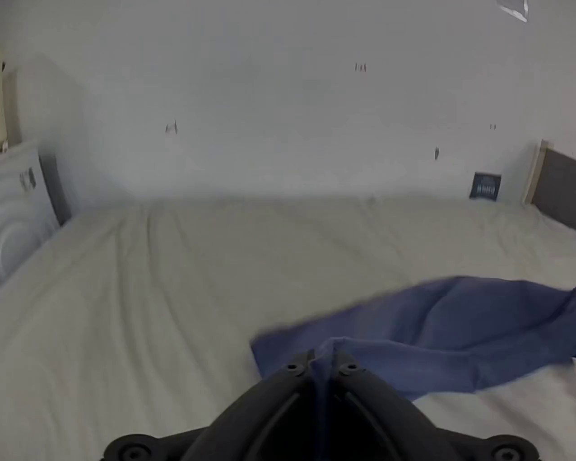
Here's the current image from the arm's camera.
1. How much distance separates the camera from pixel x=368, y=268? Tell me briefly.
Seen from the camera, pixel x=368, y=268 lies at a depth of 499 mm.
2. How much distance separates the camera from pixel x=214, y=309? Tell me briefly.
Seen from the camera, pixel x=214, y=309 lies at a depth of 408 mm.
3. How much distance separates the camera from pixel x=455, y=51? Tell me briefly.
Seen from the camera, pixel x=455, y=51 lies at a depth of 651 mm.
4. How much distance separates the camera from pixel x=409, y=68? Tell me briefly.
Seen from the camera, pixel x=409, y=68 lies at a depth of 702 mm.
